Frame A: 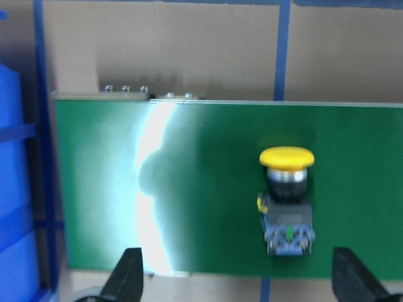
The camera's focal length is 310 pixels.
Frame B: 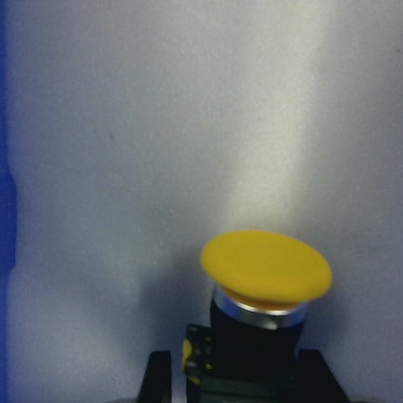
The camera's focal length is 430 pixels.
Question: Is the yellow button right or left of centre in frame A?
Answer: right

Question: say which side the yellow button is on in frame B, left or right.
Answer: right

